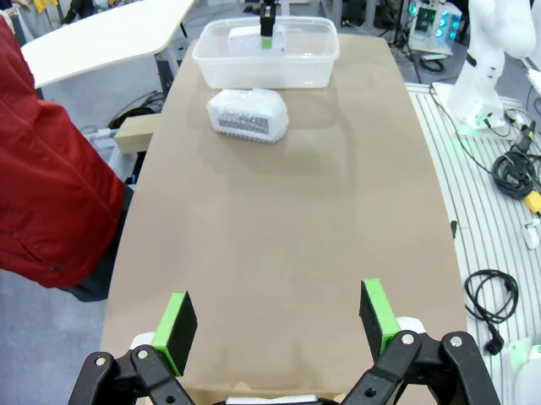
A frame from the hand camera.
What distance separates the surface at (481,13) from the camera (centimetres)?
50.8 cm
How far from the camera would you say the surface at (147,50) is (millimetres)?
853 mm
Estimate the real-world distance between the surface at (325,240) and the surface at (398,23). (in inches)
92.8 in
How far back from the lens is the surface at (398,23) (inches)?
79.6 in
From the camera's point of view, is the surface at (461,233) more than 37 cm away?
Yep
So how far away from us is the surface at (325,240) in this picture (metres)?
0.497 m
